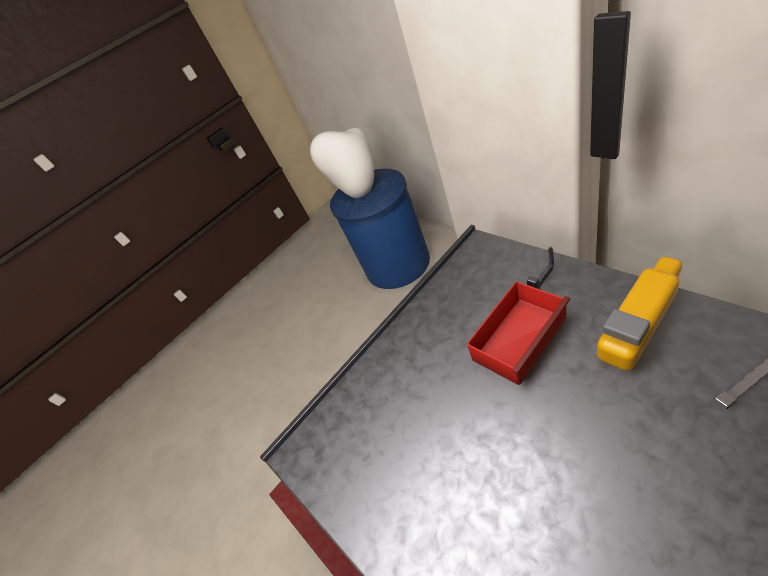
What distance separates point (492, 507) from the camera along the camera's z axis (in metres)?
1.43

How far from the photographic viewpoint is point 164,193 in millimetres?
3504

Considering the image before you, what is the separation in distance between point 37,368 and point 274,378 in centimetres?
188.5

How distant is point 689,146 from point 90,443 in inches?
183.37

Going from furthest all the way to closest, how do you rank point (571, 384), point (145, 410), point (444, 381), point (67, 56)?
1. point (145, 410)
2. point (67, 56)
3. point (444, 381)
4. point (571, 384)

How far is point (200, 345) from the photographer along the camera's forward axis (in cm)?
384.9

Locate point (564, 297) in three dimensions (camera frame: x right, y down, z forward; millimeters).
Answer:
(761, 40, 1741)

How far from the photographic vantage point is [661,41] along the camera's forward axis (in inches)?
70.29

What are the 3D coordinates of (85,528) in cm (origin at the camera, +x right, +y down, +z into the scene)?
(-211.6, 170.4, 292.6)

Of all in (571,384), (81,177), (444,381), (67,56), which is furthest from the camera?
(81,177)

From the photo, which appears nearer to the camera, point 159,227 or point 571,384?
point 571,384

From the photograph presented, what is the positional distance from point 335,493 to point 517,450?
0.73 meters

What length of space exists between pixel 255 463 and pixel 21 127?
9.015 feet

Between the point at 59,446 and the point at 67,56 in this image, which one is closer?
the point at 67,56

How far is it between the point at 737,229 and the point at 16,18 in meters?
4.37

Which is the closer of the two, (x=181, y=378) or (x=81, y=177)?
(x=81, y=177)

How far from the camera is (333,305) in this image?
11.892 ft

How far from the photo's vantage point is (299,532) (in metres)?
2.42

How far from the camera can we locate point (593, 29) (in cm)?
168.9

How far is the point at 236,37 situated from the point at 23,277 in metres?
2.55

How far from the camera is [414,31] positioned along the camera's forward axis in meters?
2.11

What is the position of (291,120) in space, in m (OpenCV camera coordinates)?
(-0.936, -1.695, 4.178)

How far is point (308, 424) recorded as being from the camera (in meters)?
1.89
